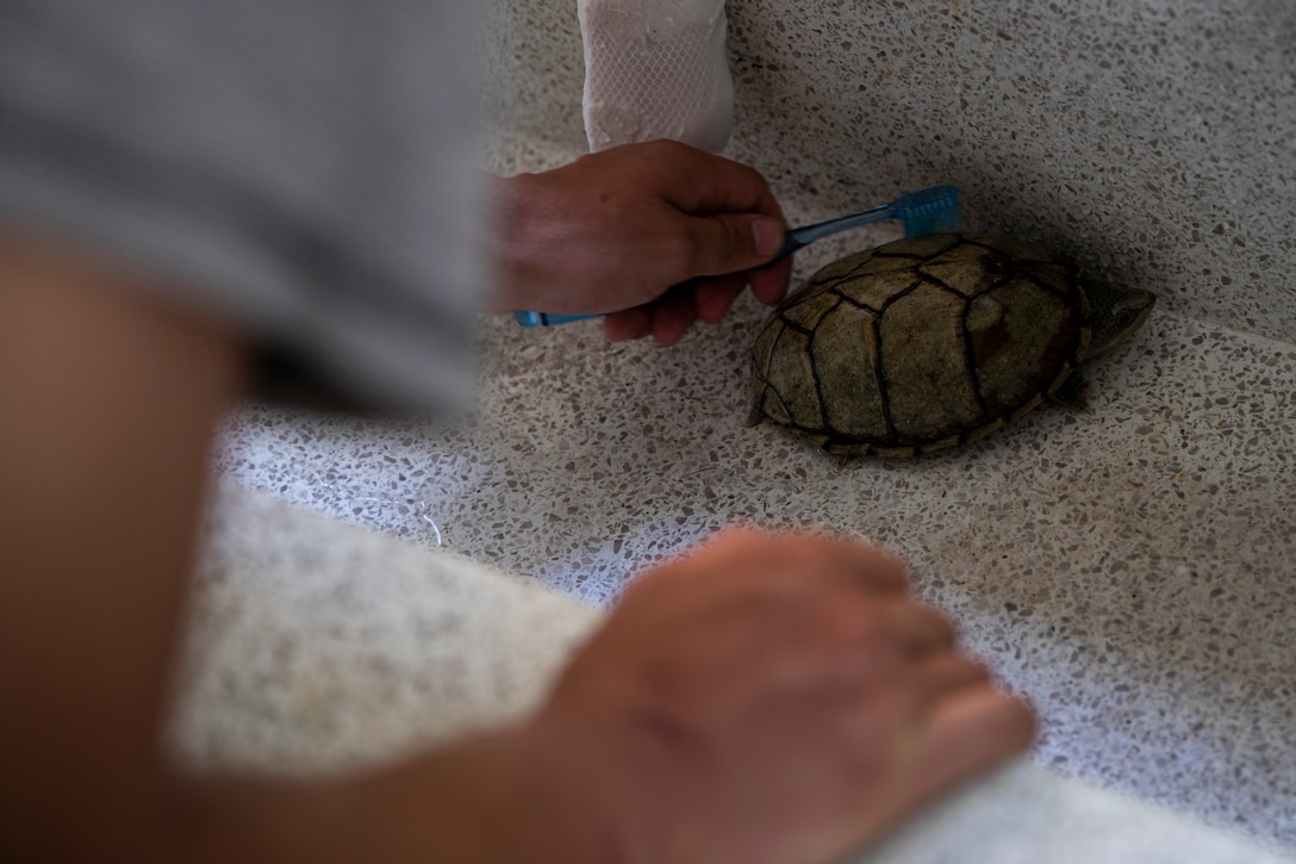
What depth would a depth sensor at the camera report for the blue toothbrush seen at (907,209), in millimetres?
Looks like 636 mm.
Measure the surface at (858,620) to the turtle shell seen at (921,342), straight line. I need it in millimetres.
Roughly 270 mm.
Could you work out the distance between the blue toothbrush seen at (907,209) and the toothbrush handle seen at (783,253), in millimetres?
Straight line: 51 mm.
What distance is the toothbrush handle seen at (783,253) from the camera at, in millimetres?
It's roughly 636 mm from the lens.
Depth ordering question: the surface at (42,412) in front of the turtle shell seen at (921,342) relative to the camera? True or false?
true
how far away is the surface at (858,620) from the camera in this shot
I need it in millimetres.
358 mm from the camera.
